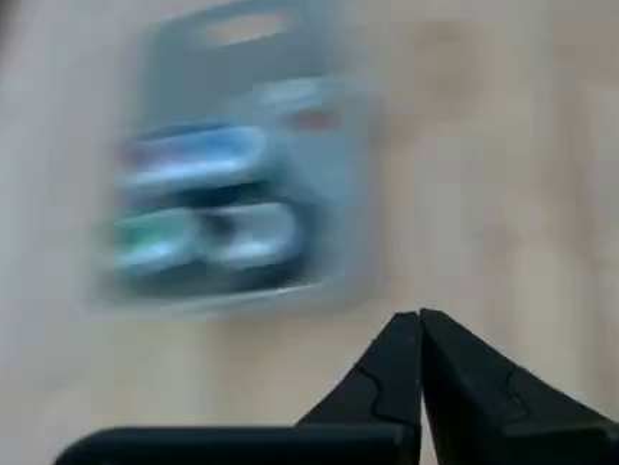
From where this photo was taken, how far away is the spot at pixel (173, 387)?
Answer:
about 32.3 cm
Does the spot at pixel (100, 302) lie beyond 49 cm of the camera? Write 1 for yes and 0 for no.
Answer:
0
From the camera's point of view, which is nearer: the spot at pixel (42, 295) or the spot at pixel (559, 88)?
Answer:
the spot at pixel (559, 88)
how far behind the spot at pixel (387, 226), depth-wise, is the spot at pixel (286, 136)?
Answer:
about 5.1 cm
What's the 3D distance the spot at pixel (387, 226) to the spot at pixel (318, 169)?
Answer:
about 6.8 cm
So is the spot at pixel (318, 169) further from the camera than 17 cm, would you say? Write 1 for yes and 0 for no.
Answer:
1
